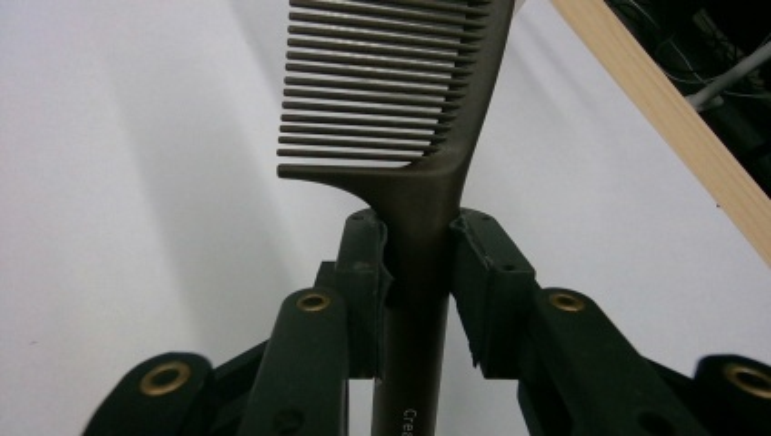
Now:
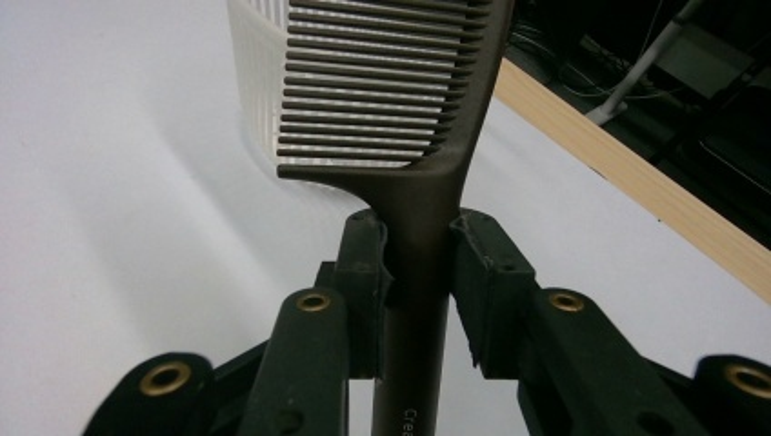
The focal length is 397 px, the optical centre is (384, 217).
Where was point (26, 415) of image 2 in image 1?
[62, 217]
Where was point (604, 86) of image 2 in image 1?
[704, 74]
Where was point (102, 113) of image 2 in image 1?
out of view
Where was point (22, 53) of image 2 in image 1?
out of view
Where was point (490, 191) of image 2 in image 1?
[544, 132]
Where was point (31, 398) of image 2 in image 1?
[68, 205]
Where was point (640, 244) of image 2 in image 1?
[690, 226]
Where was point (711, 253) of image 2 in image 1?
[766, 259]
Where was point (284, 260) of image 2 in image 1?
hidden
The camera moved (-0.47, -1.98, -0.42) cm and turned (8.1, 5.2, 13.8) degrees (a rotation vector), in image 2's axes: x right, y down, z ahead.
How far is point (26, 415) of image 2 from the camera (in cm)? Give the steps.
Same point in image 1: (62, 217)
Lens distortion: small
Without the rotation = (62, 217) rotated by (-8.1, -5.2, -13.8) degrees = (6, 366)
Parallax in y = 366 - 415 = -49 px
Pixels from centre = 366 - 217 = 149 px
Depth = (focal length * move down - pixels from centre * move ahead) / parallax = (397 * (-1.98) - 149 * (-0.42)) / (-49) = (-786.06 - (-62.58)) / (-49) = -723.48 / (-49) = 14.8 cm
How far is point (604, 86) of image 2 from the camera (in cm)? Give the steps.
Same point in image 1: (704, 74)
Lens distortion: small
Without the rotation = (704, 74) rotated by (-8.1, -5.2, -13.8) degrees = (604, 81)
Parallax in y = 81 - 86 = -5 px, too small to triangulate
Depth by eye ~ 164.4 cm
